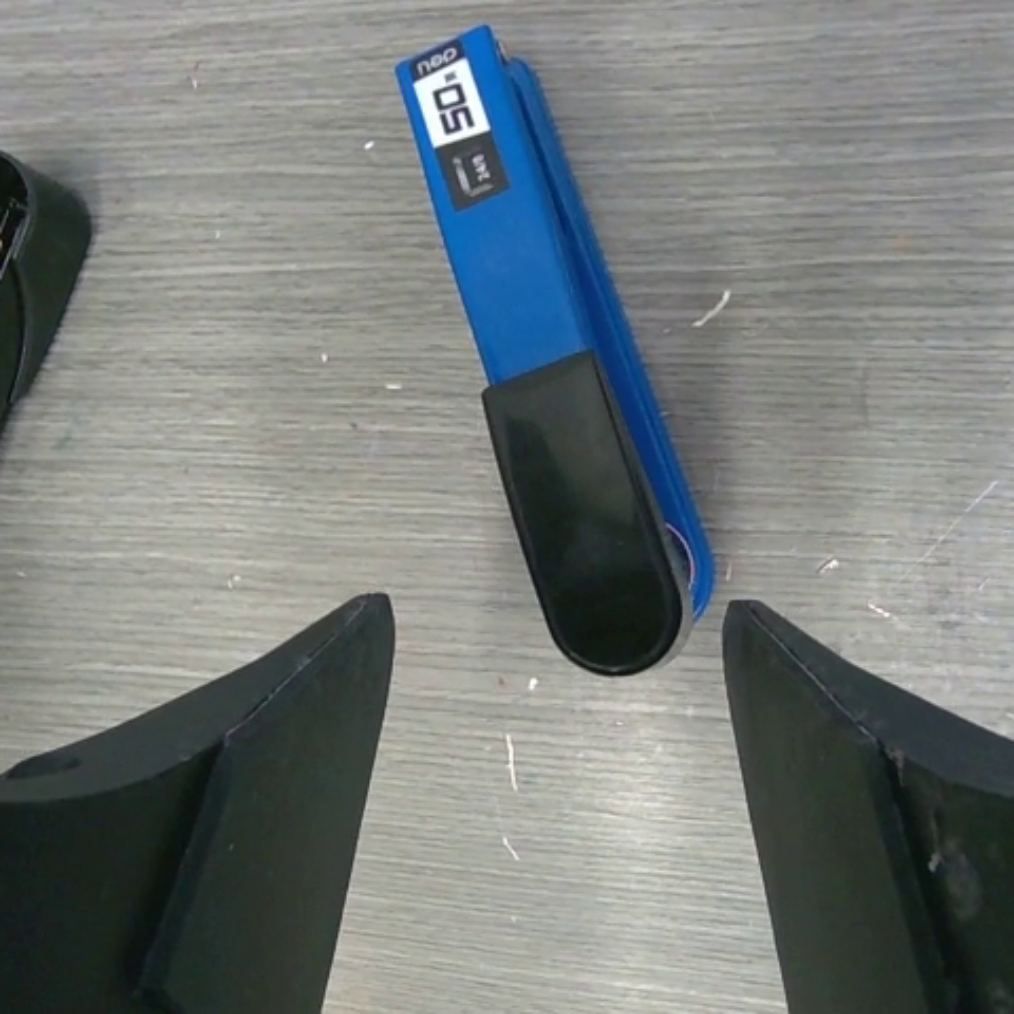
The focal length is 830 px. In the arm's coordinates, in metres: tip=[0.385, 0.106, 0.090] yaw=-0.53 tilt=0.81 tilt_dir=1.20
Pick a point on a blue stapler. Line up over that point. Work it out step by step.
Blue stapler: at (613, 539)
Where the gripper would land: (570, 598)
Error right in the picture ≈ 0.008 m
Error up in the picture ≈ 0.012 m
Picture right, in the arm's axes = (cos(yaw), sin(yaw)) = (cos(-0.53), sin(-0.53)) = (0.863, -0.506)
Picture up, in the arm's axes = (-sin(yaw), cos(yaw)) = (0.506, 0.863)
Move = error right * picture right + error up * picture up = 0.008 * (0.863, -0.506) + 0.012 * (0.506, 0.863) = (0.013, 0.006) m
Target = tip + move = (0.385, 0.106) + (0.013, 0.006) = (0.398, 0.112) m
Length of the move = sqrt(0.013^2 + 0.006^2) = 0.014 m
Already lined up (within 0.02 m)? 0.014 < 0.02, so yes
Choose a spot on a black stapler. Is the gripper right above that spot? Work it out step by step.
Black stapler: at (9, 241)
Where the gripper would land: (570, 598)
Error right in the picture ≈ -0.162 m
Error up in the picture ≈ 0.087 m
Picture right, in the arm's axes = (cos(yaw), sin(yaw)) = (cos(-0.53), sin(-0.53)) = (0.863, -0.506)
Picture up, in the arm's axes = (-sin(yaw), cos(yaw)) = (0.506, 0.863)
Move = error right * picture right + error up * picture up = -0.162 * (0.863, -0.506) + 0.087 * (0.506, 0.863) = (-0.096, 0.157) m
Target = tip + move = (0.385, 0.106) + (-0.096, 0.157) = (0.289, 0.263) m
Length of the move = sqrt((-0.096)^2 + 0.157^2) = 0.184 m
Lined up (within 0.02 m)? 0.184 >= 0.02, so no
